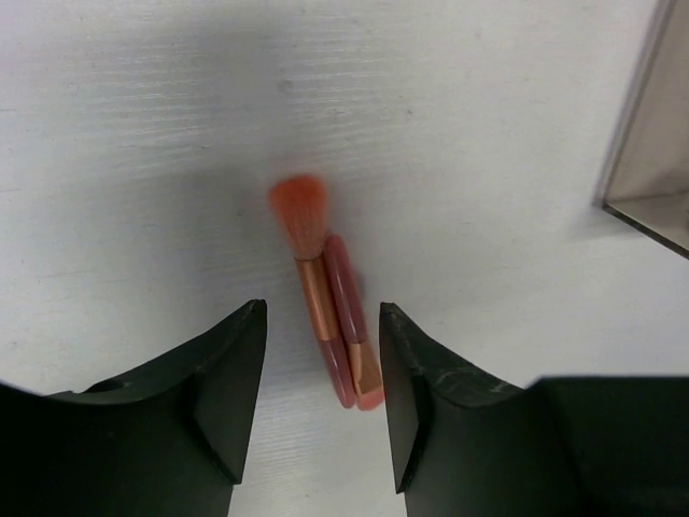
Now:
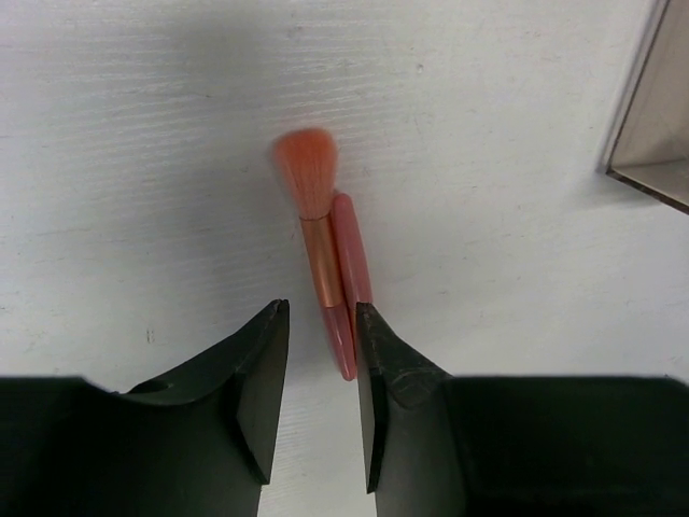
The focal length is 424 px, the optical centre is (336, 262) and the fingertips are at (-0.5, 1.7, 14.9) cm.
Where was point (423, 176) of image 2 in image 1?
[415, 214]
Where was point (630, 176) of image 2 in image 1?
[625, 212]
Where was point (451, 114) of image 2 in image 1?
[442, 156]
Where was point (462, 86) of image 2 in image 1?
[451, 129]
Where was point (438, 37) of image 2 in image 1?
[426, 85]
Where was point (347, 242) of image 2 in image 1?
[340, 280]
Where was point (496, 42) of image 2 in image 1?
[485, 88]
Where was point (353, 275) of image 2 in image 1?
[348, 309]
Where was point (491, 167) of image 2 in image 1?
[484, 203]
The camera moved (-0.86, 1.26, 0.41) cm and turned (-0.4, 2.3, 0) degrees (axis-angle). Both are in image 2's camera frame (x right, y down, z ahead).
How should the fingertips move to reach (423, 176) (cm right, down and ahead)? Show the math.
Same point in image 1: (415, 214)
Lens distortion: small
Corrected for the turn = (415, 214) rotated by (0.4, -2.3, 0) degrees = (398, 211)
Disparity in y = 211 - 176 = 35 px
Pixels from centre = 211 - 262 = -51 px
Depth = (focal length * move down - pixels from centre * move ahead) / disparity = (424 * 1.26 - (-51) * 0.41) / 35 = (534.24 - (-20.91)) / 35 = 555.15 / 35 = 15.9 cm
Right of the camera = (x - centre x) * depth / focal length = (423 - 336) * 15.9 / 424 = 3.3 cm
Down from the camera = (y - centre y) * depth / focal length = (176 - 262) * 15.9 / 424 = -3.2 cm
Offset = (right, down, depth) - fingertips = (3.3, -3.2, 15.9) - (-0.5, 1.7, 14.9) = (3.8, -4.9, 1.0) cm
If I closed now, would that point be between the fingertips? no
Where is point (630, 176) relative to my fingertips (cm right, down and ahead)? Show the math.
Same point in image 1: (625, 212)
Lens distortion: small
Corrected for the turn = (625, 212) rotated by (0.4, -2.3, 0) degrees = (601, 210)
Disparity in y = 210 - 176 = 34 px
Pixels from centre = 210 - 262 = -52 px
Depth = (focal length * move down - pixels from centre * move ahead) / disparity = (424 * 1.26 - (-52) * 0.41) / 34 = (534.24 - (-21.32)) / 34 = 555.56 / 34 = 16.3 cm
Right of the camera ≈ 11.5 cm
Down from the camera ≈ -3.4 cm
Offset = (right, down, depth) - fingertips = (11.5, -3.4, 16.3) - (-0.5, 1.7, 14.9) = (12.0, -5.1, 1.4) cm
If I closed now, would that point be between the fingertips? no
